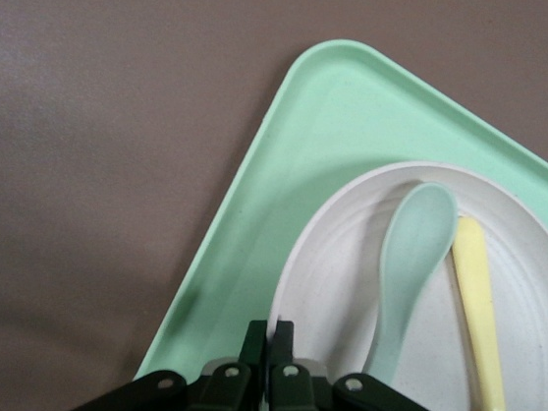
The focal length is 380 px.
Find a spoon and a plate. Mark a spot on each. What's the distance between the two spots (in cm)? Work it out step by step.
Spoon: pixel (421, 230), depth ≈ 19.8 cm
Plate: pixel (327, 289), depth ≈ 19.2 cm
Offset in the image plane ≈ 5.8 cm
Depth offset = 19.8 - 19.2 = 0.6 cm
Straight-line distance = sqrt(offset in the image plane^2 + depth offset^2) = sqrt(5.8^2 + 0.6^2) = 5.8 cm
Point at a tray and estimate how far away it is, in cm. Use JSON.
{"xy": [349, 114], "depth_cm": 20.1}
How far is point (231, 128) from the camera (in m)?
0.191
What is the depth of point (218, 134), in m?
0.189
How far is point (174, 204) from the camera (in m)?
0.185
